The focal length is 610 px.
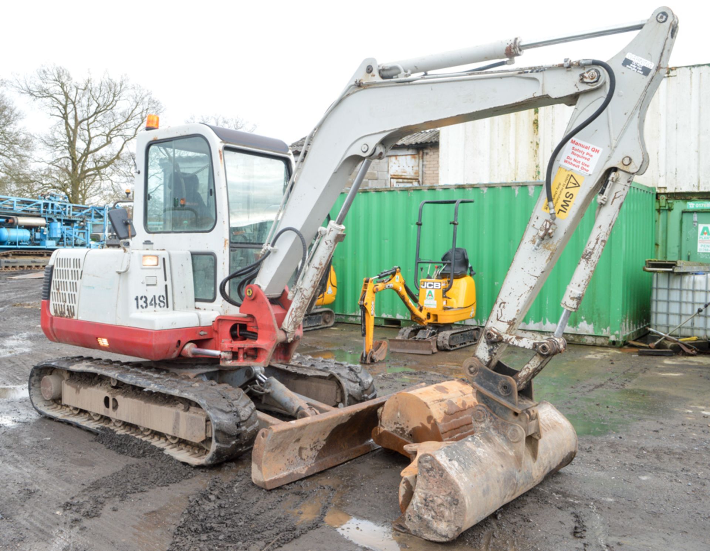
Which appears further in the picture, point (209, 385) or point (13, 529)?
point (209, 385)

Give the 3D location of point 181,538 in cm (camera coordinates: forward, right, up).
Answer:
(336, -95, -144)

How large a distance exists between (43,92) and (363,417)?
31.7m

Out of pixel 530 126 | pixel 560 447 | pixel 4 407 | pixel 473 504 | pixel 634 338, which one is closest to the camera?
pixel 473 504

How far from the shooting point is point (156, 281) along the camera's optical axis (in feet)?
15.8

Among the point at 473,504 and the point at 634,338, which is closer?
the point at 473,504

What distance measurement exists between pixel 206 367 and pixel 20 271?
21675 millimetres

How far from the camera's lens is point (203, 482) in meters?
4.16

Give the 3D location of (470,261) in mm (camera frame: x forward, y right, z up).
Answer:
(10781, 2025, 250)

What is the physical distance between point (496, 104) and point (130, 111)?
103ft

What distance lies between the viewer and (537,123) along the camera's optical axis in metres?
13.8

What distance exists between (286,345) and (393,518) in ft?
5.29

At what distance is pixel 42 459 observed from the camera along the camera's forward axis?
4.63 meters

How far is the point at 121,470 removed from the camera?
4379 mm

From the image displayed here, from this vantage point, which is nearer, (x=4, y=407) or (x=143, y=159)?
(x=143, y=159)

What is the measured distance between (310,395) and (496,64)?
10.6 ft

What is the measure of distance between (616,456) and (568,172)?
255cm

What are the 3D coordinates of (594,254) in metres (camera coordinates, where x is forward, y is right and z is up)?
(3.27, 1.28, 0.11)

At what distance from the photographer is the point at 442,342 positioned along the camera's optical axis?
9328 millimetres

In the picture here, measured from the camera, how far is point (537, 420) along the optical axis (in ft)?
11.6

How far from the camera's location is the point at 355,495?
156 inches

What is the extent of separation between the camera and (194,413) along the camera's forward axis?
4363mm

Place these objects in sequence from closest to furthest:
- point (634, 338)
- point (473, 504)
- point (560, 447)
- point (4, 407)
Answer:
point (473, 504), point (560, 447), point (4, 407), point (634, 338)
